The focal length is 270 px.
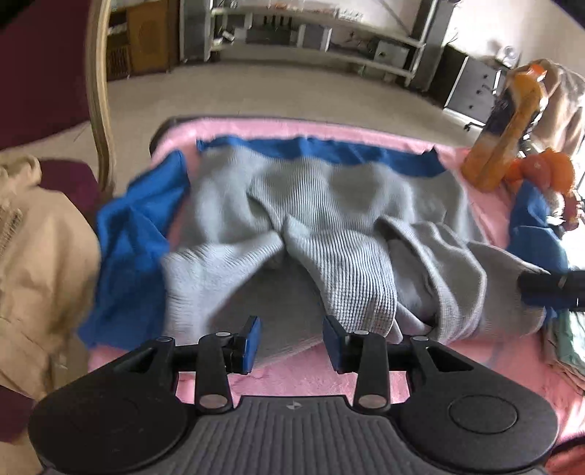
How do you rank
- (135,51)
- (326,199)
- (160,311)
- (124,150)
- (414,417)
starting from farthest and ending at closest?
(135,51), (124,150), (326,199), (160,311), (414,417)

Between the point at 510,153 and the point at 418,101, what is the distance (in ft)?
6.07

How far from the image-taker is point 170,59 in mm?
1451

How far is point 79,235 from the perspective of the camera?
210 mm

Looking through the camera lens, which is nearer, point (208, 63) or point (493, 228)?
point (493, 228)

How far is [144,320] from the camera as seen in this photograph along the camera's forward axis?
0.663 ft

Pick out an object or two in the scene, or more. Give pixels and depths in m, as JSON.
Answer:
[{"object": "pink blanket", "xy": [311, 376], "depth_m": 0.224}]

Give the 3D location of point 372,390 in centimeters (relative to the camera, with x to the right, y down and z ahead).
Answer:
(2.0, 3.5, 6.5)

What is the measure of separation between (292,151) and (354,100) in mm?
1462

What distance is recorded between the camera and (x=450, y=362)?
0.08 meters

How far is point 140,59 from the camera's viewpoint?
1.35 meters

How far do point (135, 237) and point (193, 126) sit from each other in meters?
0.27

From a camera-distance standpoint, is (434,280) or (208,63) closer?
(434,280)

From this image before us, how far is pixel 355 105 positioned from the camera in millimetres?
1452

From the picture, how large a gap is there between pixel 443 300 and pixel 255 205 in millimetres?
222

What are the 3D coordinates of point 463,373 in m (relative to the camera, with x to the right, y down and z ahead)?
(0.049, 0.034, 0.065)

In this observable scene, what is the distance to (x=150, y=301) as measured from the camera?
211mm

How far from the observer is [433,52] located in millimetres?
1520
